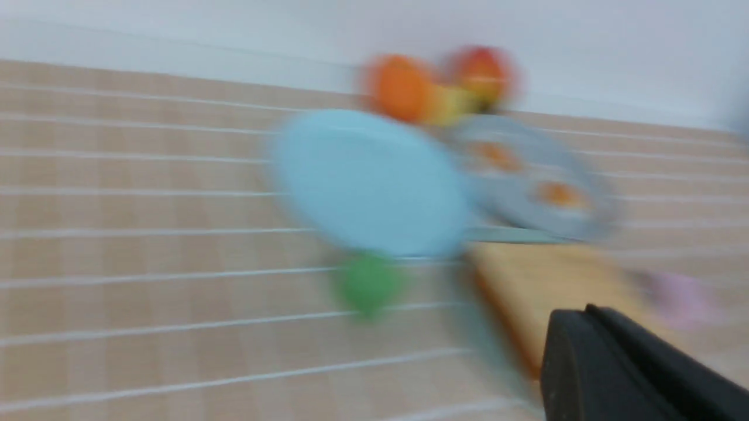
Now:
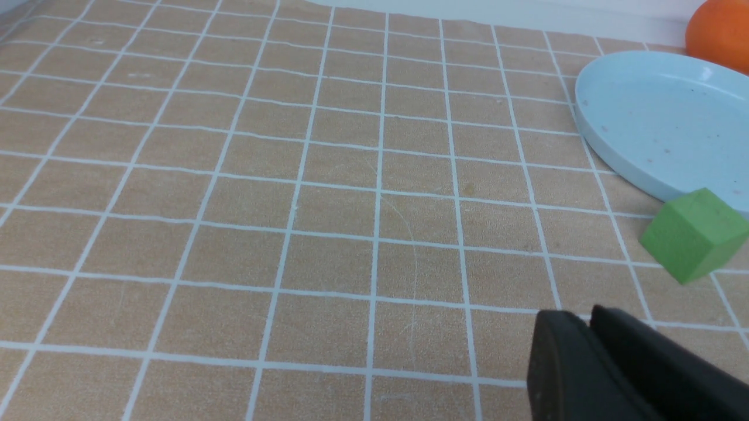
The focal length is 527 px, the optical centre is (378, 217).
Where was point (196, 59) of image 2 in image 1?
out of view
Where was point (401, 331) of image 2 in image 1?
out of view
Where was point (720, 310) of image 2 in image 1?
[384, 345]
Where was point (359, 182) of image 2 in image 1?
[63, 272]
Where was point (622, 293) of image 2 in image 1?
[310, 346]
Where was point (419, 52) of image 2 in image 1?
[137, 110]
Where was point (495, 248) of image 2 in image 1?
[203, 322]
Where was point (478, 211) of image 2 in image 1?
[189, 286]
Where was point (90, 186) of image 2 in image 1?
out of view
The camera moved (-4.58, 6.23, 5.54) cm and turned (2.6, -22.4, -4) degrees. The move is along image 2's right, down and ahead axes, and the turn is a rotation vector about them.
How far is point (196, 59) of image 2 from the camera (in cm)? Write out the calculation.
In image 1: out of view, so can't triangulate
Depth ≈ 39.5 cm
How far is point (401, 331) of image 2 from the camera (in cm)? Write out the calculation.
In image 1: out of view, so can't triangulate
Depth ≈ 25.2 cm
